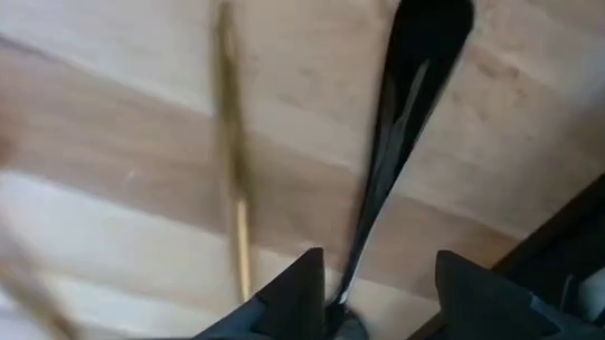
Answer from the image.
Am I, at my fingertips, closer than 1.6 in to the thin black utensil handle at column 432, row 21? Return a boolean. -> False
